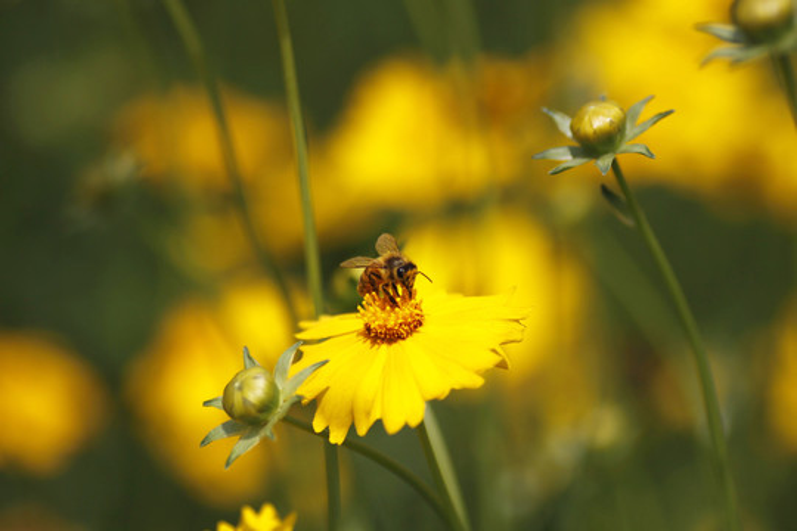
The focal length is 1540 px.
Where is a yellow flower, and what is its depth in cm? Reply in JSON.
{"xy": [402, 357], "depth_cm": 27.3}
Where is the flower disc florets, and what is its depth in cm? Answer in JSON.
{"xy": [390, 317], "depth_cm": 28.2}
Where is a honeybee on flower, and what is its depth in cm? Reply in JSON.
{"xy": [385, 272], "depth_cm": 28.9}
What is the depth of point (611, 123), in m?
0.265
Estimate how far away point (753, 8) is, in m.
0.270
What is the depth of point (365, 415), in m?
0.259
